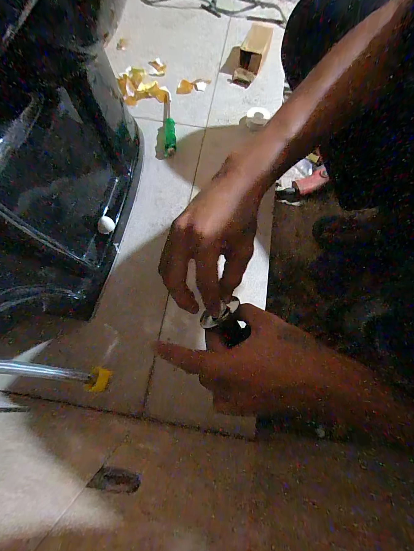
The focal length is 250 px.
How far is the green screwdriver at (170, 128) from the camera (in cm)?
55.9
